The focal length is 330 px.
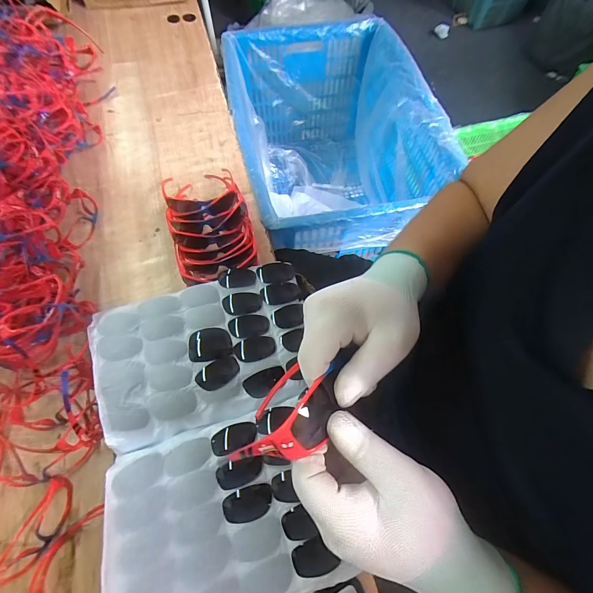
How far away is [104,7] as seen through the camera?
938mm

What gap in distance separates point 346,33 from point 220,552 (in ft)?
4.144

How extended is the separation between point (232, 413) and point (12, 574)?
13.30 inches

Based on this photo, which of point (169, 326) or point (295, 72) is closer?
point (169, 326)

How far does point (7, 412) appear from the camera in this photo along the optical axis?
49.2 centimetres

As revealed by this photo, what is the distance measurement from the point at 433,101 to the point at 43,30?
3.038ft

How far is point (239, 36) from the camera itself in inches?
34.43

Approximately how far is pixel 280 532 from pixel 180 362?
230 mm

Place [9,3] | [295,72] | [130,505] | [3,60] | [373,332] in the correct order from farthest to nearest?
[295,72] > [9,3] > [3,60] > [130,505] > [373,332]

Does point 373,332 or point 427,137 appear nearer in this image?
point 373,332

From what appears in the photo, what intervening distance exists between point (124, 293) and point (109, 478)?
315mm

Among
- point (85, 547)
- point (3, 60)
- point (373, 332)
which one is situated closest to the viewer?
point (373, 332)

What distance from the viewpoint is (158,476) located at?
38.6 cm

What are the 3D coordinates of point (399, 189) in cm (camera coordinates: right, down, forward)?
(32.7, -33.8, 101.8)

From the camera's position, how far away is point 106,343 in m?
0.445

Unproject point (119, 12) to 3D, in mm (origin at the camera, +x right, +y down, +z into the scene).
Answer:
(-505, -811, 943)

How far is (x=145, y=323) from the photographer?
0.460 m

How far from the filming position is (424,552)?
0.193 m

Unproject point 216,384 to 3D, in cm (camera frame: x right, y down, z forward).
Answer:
(-10.9, 12.0, 45.7)

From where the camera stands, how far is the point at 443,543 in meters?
0.195

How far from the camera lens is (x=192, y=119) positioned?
78.2cm

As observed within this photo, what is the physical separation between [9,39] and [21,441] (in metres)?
0.741

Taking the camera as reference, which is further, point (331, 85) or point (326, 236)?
point (331, 85)
